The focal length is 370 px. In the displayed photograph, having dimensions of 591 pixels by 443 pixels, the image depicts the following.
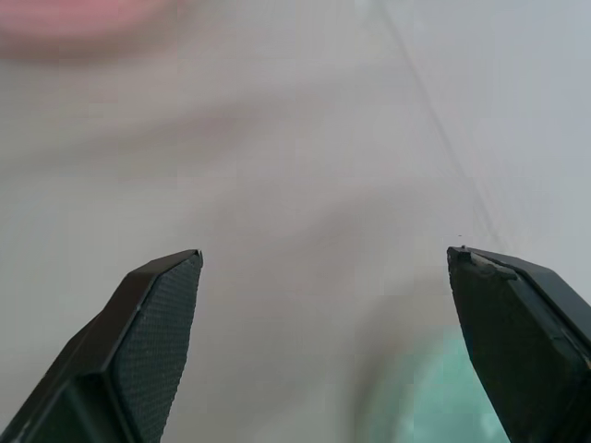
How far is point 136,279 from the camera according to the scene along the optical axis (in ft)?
0.249

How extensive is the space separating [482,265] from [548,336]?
25 millimetres

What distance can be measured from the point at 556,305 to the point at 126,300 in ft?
0.259

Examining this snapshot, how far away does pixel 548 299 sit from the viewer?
0.066m

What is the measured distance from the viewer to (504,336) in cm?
7.3

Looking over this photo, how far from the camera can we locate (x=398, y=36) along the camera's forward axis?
10.47 inches

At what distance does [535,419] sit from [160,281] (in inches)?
2.97

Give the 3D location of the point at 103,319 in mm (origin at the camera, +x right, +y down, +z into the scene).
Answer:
(-34, 18, 65)

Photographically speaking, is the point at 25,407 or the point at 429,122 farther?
the point at 429,122

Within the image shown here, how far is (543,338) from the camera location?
0.062 metres

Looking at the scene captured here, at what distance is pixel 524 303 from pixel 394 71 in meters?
0.228

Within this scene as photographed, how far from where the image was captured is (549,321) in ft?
0.208

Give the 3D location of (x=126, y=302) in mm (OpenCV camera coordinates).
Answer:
(-31, 15, 68)

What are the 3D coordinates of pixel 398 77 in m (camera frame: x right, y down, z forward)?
(0.077, -0.103, 0.258)

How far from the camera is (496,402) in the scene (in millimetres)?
77

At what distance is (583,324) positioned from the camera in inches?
2.41

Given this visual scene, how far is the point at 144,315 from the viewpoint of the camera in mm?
66

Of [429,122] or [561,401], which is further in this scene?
[429,122]
